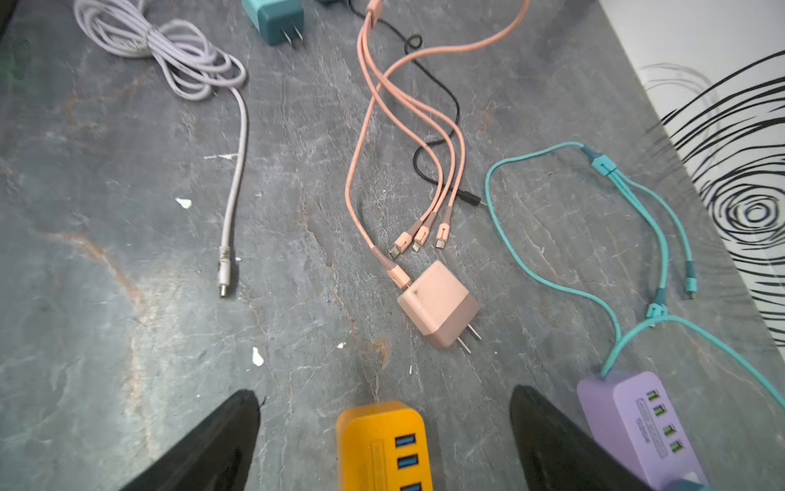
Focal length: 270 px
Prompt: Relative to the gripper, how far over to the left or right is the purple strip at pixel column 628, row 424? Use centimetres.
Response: Right 17.2 cm

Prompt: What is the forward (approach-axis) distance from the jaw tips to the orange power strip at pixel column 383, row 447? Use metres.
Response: Approximately 0.027 m

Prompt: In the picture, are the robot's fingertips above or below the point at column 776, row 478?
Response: Above

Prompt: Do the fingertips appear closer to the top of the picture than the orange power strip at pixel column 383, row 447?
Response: Yes

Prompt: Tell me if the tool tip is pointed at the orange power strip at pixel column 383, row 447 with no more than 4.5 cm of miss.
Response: No

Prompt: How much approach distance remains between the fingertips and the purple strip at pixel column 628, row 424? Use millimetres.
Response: Approximately 54 mm

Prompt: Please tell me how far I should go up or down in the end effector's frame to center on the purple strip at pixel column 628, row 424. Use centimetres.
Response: Down 10.4 cm

